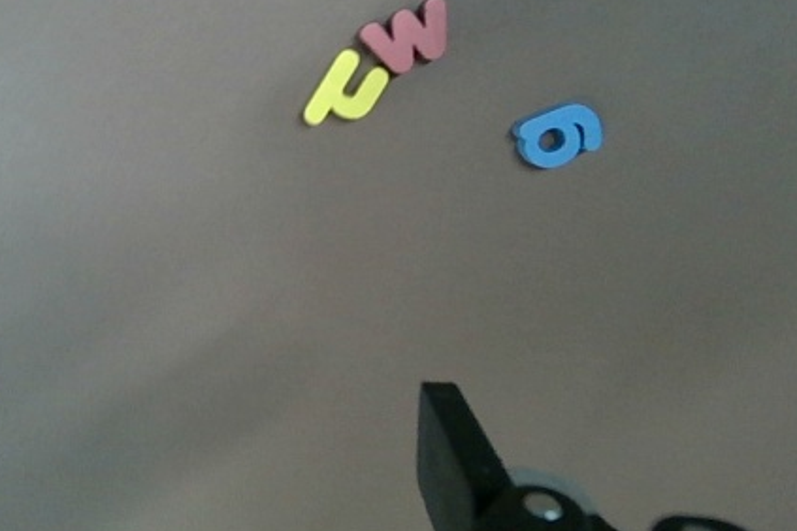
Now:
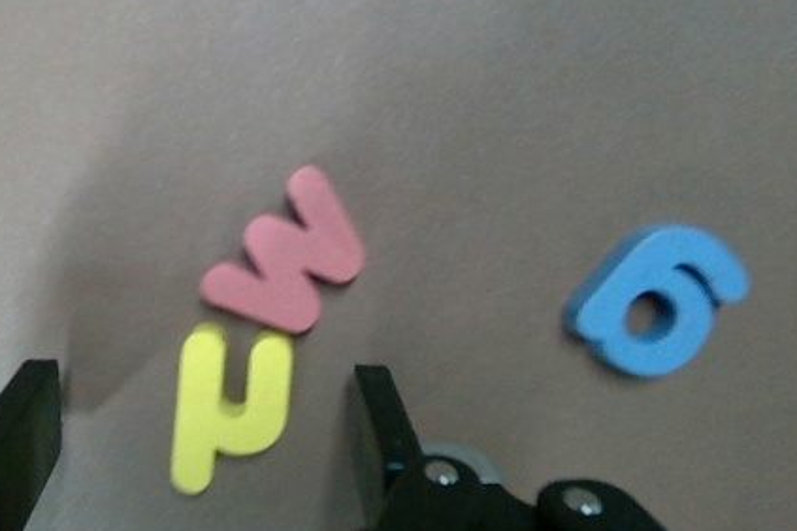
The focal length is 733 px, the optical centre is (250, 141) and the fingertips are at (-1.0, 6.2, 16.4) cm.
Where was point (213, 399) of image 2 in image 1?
[341, 84]
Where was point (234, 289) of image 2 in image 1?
[376, 38]
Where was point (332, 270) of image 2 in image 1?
[426, 51]
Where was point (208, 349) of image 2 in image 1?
[350, 60]
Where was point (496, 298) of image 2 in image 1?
[488, 103]
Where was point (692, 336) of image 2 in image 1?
[565, 156]
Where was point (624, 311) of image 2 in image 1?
[541, 133]
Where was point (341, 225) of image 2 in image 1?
[441, 31]
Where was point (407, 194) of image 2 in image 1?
[475, 34]
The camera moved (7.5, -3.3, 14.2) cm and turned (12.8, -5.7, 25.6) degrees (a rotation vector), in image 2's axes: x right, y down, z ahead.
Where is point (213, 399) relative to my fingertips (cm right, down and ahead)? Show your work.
Match in image 1: (341, 84)
Lens distortion: small
With the camera's turn undone = (341, 84) rotated by (-12.8, 5.7, -25.6) degrees = (416, 193)
Shift in y = 193 - 399 = -206 px
Pixels from centre = 193 - 141 = 52 px
Depth = (focal length * move down - pixels from centre * move ahead) / shift = (733 * (-3.3) - 52 * 14.2) / (-206) = (-2418.9 - 738.4) / (-206) = -3157.3 / (-206) = 15.3 cm
Right of the camera = (x - centre x) * depth / focal length = (213 - 250) * 15.3 / 733 = -0.8 cm
Down from the camera = (y - centre y) * depth / focal length = (399 - 141) * 15.3 / 733 = 5.4 cm
Offset = (right, down, depth) - fingertips = (-0.8, 5.4, 15.3) - (-1.0, 6.2, 16.4) = (0.2, -0.8, -1.1) cm
Between the fingers? yes
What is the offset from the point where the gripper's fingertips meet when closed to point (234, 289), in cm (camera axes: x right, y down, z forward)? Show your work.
Match in image 1: (376, 38)
Lens distortion: small
With the camera's turn undone = (376, 38) rotated by (-12.8, 5.7, -25.6) degrees = (426, 136)
Shift in x = 426 - 234 = 192 px
Pixels from centre = 426 - 250 = 176 px
Depth = (focal length * move right - pixels from centre * move ahead) / shift = (733 * 7.5 - 176 * 14.2) / 192 = (5497.5 - 2499.2) / 192 = 2998.3 / 192 = 15.6 cm
Right of the camera = (x - centre x) * depth / focal length = (234 - 250) * 15.6 / 733 = -0.3 cm
Down from the camera = (y - centre y) * depth / focal length = (289 - 141) * 15.6 / 733 = 3.1 cm
Offset = (right, down, depth) - fingertips = (-0.3, 3.1, 15.6) - (-1.0, 6.2, 16.4) = (0.7, -3.1, -0.8) cm
Between the fingers? no
